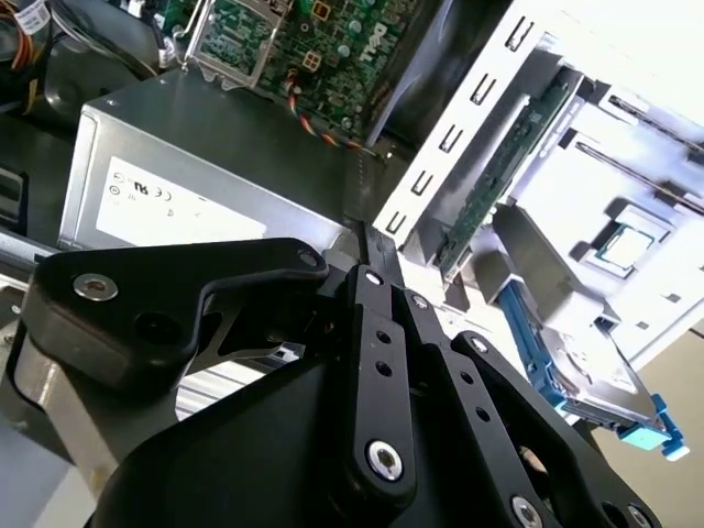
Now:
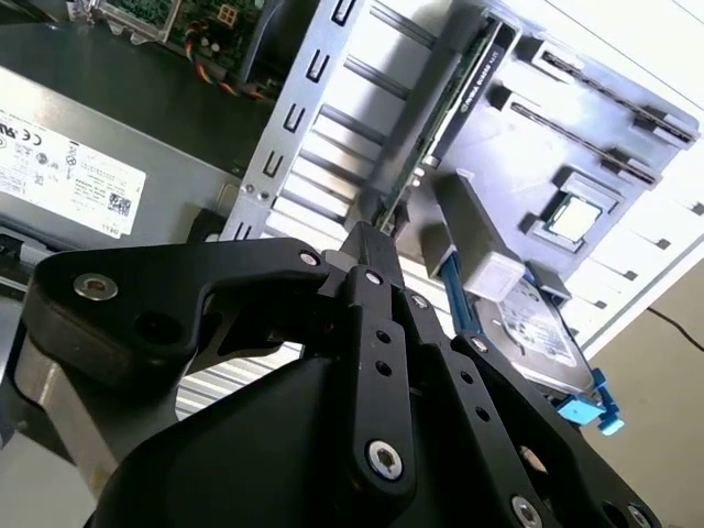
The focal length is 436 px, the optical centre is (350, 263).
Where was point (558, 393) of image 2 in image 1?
[625, 420]
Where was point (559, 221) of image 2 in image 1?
[611, 250]
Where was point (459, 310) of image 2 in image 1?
[525, 339]
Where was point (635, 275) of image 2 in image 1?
[678, 298]
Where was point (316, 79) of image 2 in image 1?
[447, 150]
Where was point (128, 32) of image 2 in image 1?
[219, 79]
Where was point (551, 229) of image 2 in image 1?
[603, 257]
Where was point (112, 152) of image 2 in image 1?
[236, 207]
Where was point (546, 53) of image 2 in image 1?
[613, 97]
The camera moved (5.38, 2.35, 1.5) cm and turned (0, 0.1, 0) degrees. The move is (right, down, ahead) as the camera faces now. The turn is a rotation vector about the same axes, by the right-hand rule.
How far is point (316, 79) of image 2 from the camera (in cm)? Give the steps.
Match in image 1: (447, 150)
Lens distortion: small
Corrected for the turn = (447, 150) rotated by (0, -0.1, 0) degrees = (446, 150)
Parallax in x = 446 - 316 = 130 px
Pixels from centre = 446 - 350 = 96 px
Depth = (focal length * move right - pixels from centre * move ahead) / parallax = (436 * 5.38 - 96 * 1.5) / 130 = (2345.68 - 144) / 130 = 2201.68 / 130 = 16.9 cm
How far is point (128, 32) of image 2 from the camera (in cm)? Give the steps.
Match in image 1: (219, 79)
Lens distortion: small
Corrected for the turn = (219, 79) rotated by (0, -0.1, 0) degrees = (218, 79)
Parallax in x = 218 - 128 = 90 px
Pixels from centre = 218 - 350 = -132 px
Depth = (focal length * move right - pixels from centre * move ahead) / parallax = (436 * 5.38 - (-132) * 1.5) / 90 = (2345.68 - (-198)) / 90 = 2543.68 / 90 = 28.3 cm
